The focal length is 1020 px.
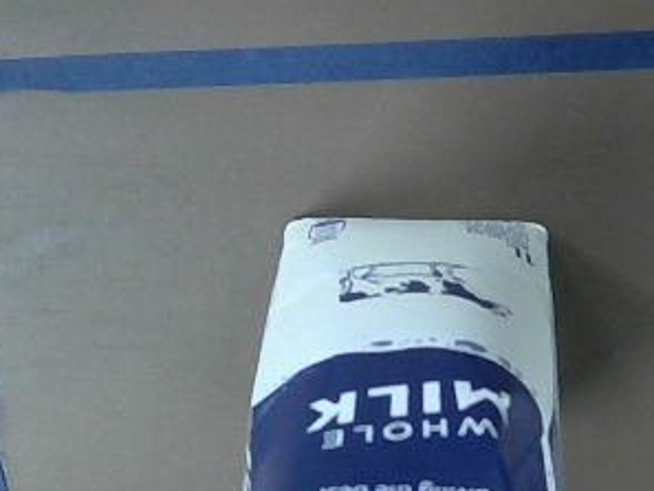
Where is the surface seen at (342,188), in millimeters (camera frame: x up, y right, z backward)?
(16, 4, -298)

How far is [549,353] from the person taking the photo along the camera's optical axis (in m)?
0.218

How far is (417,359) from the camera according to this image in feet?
0.614

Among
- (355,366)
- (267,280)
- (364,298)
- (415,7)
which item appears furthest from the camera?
(267,280)

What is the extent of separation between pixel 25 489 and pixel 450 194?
7.01 inches

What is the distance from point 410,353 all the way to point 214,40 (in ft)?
0.429

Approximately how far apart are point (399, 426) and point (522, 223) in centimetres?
14.0

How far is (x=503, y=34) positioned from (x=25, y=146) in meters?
0.139

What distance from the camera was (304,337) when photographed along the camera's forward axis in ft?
0.669

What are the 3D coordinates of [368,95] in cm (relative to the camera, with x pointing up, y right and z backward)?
(4.1, 1.2, -28.8)

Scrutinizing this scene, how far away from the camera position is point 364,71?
0.937 ft

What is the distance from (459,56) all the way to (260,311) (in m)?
0.096

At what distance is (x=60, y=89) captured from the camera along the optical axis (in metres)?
0.294

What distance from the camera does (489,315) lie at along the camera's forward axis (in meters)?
0.210

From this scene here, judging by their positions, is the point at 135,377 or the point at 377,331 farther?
the point at 135,377

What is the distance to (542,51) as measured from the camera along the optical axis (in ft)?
0.918

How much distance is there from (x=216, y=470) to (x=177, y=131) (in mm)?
116

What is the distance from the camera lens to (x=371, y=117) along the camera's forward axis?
0.290m

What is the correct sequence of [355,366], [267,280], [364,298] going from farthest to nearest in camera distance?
1. [267,280]
2. [364,298]
3. [355,366]

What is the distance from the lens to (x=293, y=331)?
0.210 m

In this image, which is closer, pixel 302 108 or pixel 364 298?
pixel 364 298

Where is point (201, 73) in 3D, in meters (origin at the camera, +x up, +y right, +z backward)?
(0.047, -0.035, -0.289)

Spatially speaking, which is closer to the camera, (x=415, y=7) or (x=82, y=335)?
(x=415, y=7)
